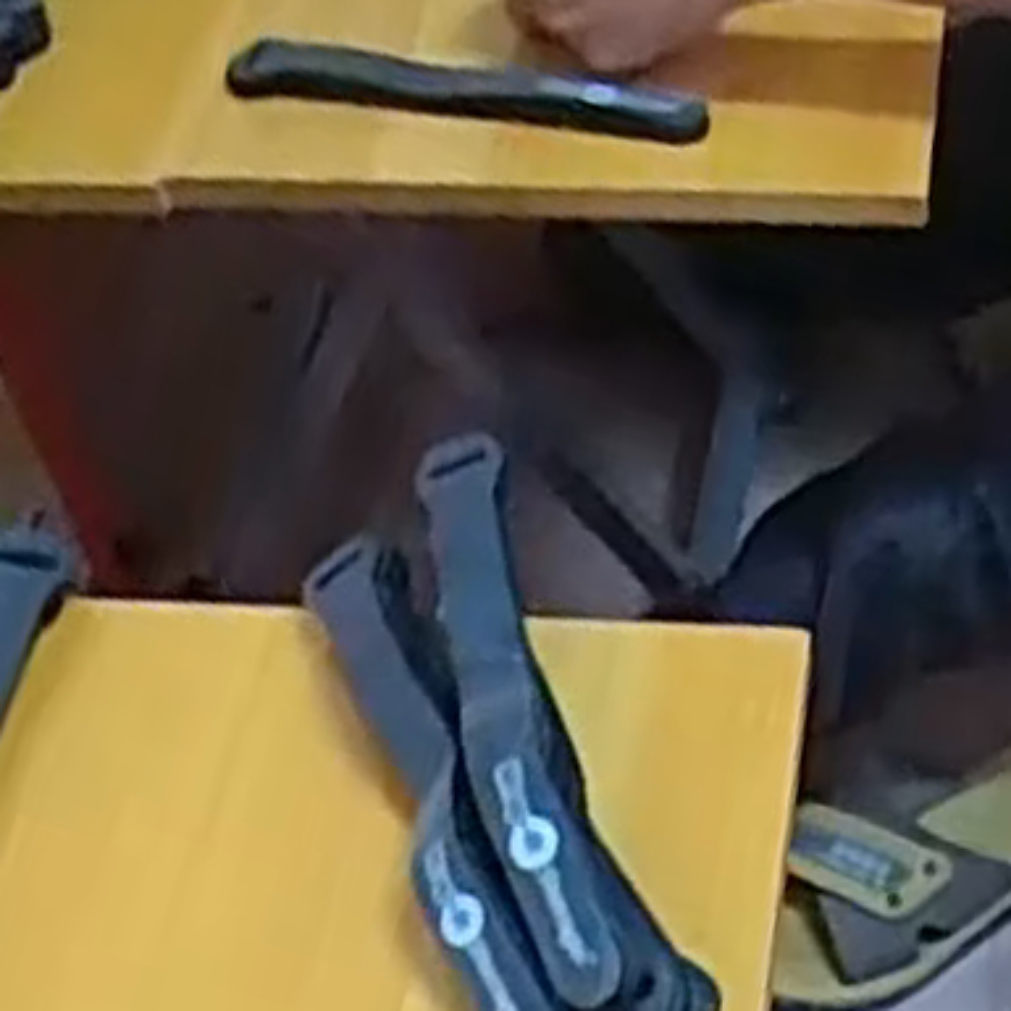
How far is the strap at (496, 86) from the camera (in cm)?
75.3
